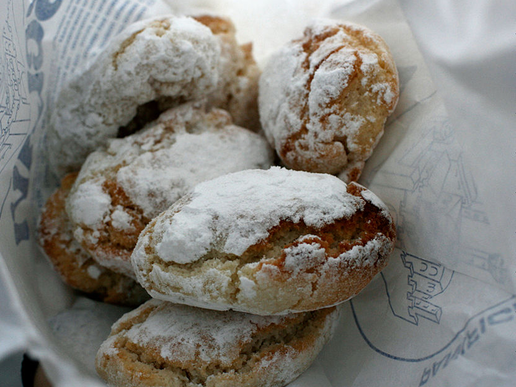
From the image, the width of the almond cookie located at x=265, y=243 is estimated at 1.5 in.
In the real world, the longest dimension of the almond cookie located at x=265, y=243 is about 2.7 in.
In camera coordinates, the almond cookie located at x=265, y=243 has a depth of 6.4 in.
